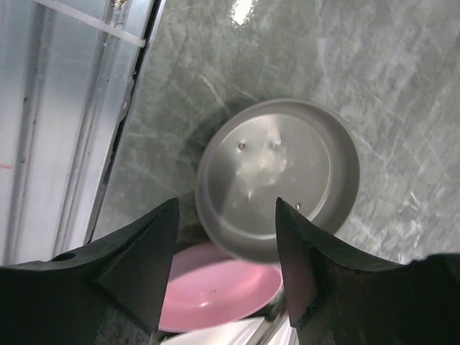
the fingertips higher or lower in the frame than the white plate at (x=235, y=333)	higher
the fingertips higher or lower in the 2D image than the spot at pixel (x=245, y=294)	higher
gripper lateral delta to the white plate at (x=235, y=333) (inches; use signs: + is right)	0.2
